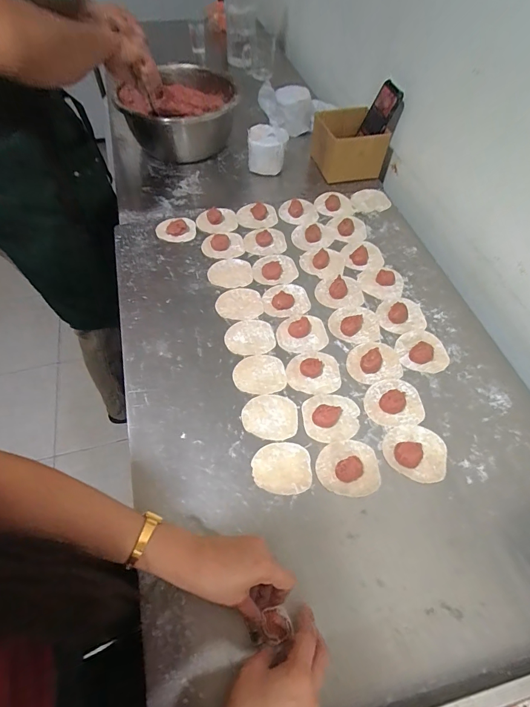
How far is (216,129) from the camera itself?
0.813 meters

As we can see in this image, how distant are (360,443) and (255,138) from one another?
65.8 centimetres

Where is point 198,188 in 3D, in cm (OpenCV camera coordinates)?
(-14.9, -36.7, 82.6)

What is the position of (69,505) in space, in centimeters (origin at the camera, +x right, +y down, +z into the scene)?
(-17.0, 13.3, 32.4)

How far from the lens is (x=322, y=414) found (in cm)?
52.5

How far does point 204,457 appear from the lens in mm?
505

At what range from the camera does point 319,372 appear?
1.894 ft

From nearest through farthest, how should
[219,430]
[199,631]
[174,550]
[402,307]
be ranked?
[174,550], [199,631], [219,430], [402,307]

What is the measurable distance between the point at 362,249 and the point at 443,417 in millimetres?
344

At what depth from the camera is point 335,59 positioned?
1.048 metres

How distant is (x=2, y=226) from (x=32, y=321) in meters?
0.859

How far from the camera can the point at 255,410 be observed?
0.544m

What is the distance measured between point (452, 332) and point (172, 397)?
47.6cm

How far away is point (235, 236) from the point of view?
2.420ft

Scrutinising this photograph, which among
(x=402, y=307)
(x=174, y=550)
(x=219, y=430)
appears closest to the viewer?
(x=174, y=550)

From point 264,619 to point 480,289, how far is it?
0.635 m

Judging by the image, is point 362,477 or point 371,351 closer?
point 362,477

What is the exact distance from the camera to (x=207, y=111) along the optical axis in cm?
77.3

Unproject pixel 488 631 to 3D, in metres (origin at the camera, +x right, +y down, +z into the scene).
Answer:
(0.246, 0.306, 0.408)

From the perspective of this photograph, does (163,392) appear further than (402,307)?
No

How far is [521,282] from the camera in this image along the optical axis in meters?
0.628

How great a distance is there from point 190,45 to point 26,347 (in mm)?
1224

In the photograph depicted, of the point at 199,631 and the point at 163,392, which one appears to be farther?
the point at 163,392
